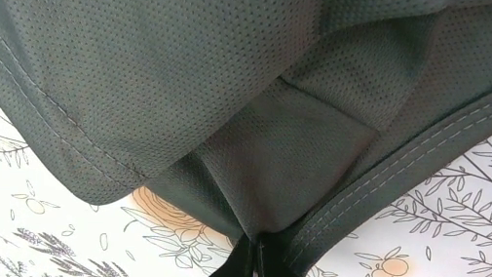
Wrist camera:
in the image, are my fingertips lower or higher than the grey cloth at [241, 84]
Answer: Lower.
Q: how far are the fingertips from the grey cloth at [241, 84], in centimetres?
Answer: Roughly 7.9 centimetres.
